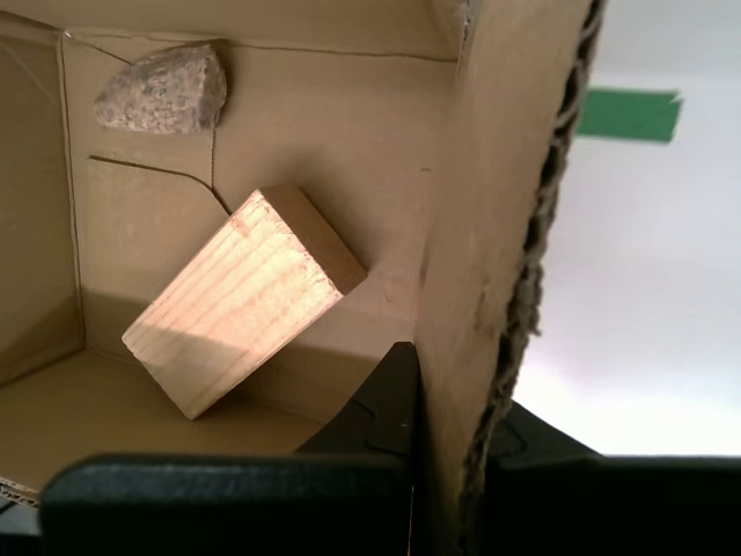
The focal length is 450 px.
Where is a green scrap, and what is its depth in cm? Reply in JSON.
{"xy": [616, 115], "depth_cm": 19.0}
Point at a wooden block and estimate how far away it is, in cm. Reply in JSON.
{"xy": [276, 266], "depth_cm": 20.5}
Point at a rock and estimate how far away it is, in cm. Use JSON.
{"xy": [170, 92], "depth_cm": 21.0}
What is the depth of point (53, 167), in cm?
25.8
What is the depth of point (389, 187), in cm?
22.0
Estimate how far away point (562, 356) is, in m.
0.229
